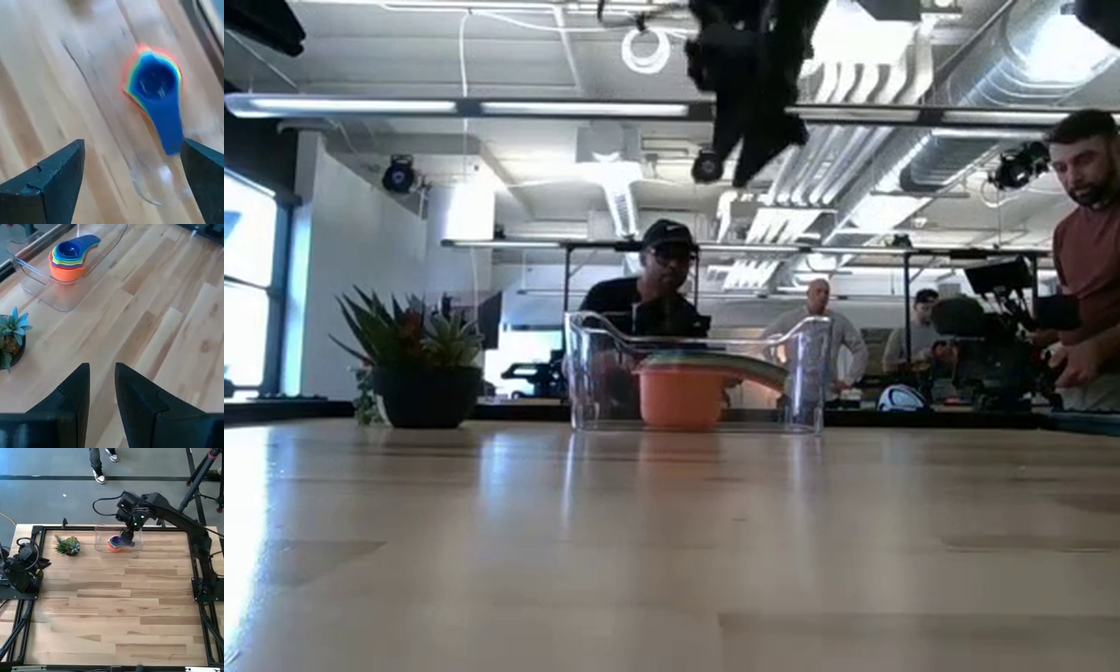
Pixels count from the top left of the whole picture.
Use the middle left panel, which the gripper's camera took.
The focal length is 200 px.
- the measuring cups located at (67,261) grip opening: 0.07 metres
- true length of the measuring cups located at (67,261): 0.11 metres
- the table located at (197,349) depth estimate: 0.44 metres
